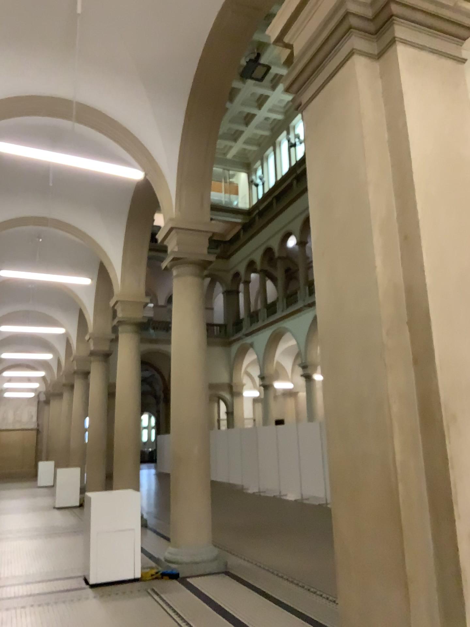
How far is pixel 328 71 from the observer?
3.54 metres

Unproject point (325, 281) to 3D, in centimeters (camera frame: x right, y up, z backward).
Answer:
(58, 19, -338)

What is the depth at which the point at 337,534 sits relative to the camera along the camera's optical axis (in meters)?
3.04

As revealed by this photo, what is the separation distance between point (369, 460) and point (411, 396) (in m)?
0.44

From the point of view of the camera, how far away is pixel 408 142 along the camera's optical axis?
10.1ft

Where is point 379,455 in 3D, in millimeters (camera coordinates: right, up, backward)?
(773, -775, -2838)

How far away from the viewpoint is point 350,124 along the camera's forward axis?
326 centimetres

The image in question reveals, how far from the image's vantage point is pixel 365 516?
9.51 ft

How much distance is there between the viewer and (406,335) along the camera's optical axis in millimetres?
2848

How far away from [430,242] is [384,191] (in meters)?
0.43

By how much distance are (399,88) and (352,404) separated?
1906 millimetres

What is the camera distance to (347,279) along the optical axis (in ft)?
10.4

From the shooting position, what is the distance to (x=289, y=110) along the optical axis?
399 cm

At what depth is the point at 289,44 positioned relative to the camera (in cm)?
395

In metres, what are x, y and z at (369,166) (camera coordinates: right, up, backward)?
(0.80, 0.86, -3.14)

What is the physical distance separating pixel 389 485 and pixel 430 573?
0.44m
